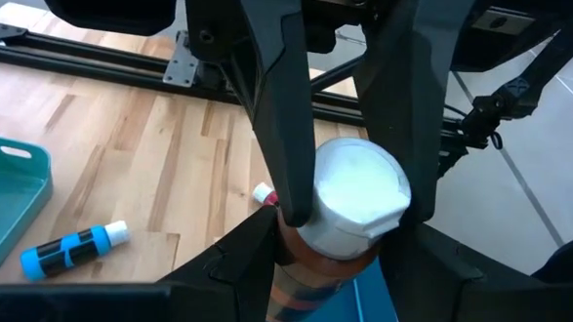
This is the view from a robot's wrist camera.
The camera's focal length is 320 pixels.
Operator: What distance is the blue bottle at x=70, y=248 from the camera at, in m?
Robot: Depth: 0.349 m.
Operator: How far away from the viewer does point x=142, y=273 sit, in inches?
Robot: Somewhere near 15.0 in.
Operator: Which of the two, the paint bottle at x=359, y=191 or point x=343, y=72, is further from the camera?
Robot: Point x=343, y=72 is further.
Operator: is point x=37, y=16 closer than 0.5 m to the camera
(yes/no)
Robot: no
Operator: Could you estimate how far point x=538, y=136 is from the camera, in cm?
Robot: 257.2 cm from the camera.
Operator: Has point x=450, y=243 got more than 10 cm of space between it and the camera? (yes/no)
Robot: no
